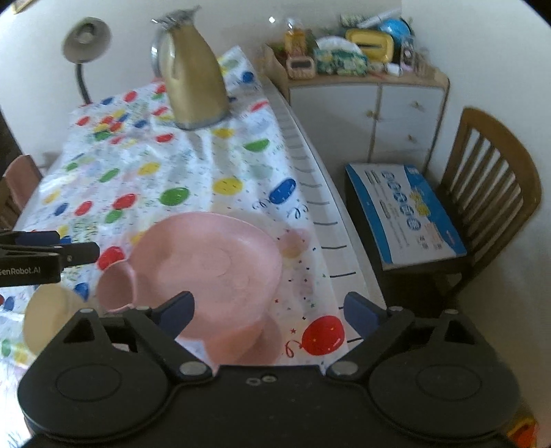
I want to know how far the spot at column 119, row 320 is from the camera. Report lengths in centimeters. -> approximately 7.7 centimeters
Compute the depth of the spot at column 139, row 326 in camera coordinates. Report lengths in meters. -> approximately 0.072 meters
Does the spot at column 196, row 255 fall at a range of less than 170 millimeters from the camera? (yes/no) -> no
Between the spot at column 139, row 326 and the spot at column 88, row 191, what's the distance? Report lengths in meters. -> approximately 0.545 meters
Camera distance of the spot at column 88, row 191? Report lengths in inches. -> approximately 18.1 inches
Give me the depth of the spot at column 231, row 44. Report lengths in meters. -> approximately 0.725 meters
